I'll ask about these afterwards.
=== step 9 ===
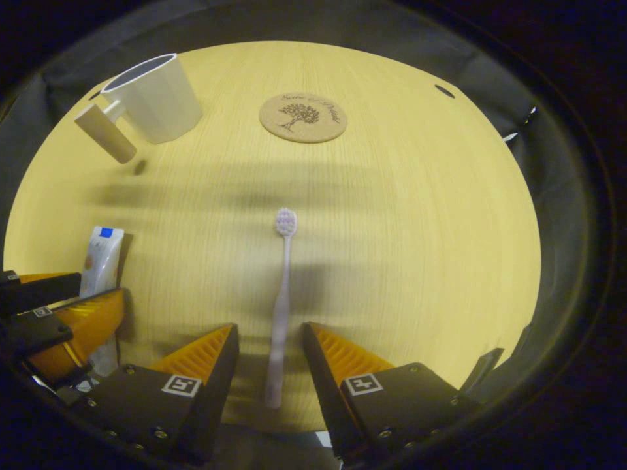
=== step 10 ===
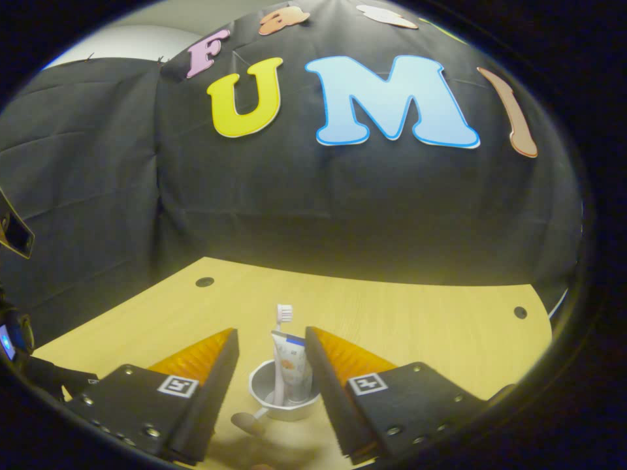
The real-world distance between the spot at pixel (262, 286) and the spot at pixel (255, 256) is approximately 6 in.
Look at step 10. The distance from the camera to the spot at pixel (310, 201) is 20 in.
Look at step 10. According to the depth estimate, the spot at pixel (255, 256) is 25 in from the camera.
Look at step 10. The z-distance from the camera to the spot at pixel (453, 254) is 17 in.
